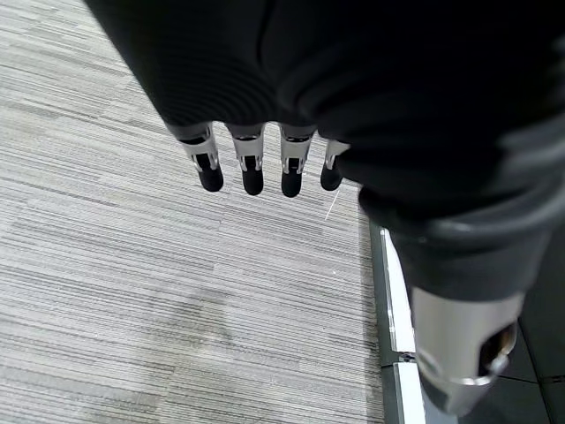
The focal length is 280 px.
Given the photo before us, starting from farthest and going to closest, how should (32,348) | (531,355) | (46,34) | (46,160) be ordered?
(46,34)
(46,160)
(531,355)
(32,348)

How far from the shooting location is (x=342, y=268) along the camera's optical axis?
2.523 ft

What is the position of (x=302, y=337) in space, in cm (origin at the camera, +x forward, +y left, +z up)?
(64.2, -3.3, -25.7)

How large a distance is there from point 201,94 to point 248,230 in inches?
27.29

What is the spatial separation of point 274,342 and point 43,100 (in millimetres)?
979

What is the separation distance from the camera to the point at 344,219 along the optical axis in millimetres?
866

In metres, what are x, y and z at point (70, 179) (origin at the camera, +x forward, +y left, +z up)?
(0.708, 0.561, 0.124)

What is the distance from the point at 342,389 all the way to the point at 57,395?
1.795 ft

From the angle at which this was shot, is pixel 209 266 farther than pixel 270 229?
No

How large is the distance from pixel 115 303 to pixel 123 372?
0.140 m

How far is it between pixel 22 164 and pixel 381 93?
37.74 inches

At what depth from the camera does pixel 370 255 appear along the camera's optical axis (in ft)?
2.679

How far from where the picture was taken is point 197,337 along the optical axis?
23.16 inches

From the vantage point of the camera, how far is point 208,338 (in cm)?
59.3

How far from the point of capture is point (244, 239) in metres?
0.739

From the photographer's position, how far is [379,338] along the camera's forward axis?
67.1cm

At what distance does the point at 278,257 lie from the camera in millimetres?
737

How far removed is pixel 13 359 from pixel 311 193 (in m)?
0.780

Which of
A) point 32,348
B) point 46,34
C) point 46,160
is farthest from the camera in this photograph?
point 46,34

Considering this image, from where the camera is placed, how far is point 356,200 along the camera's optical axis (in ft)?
3.015

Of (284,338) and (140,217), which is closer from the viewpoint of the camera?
(284,338)

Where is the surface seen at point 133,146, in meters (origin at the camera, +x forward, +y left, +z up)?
(0.817, 0.458, 0.243)

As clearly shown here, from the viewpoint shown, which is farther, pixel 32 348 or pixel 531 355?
pixel 531 355
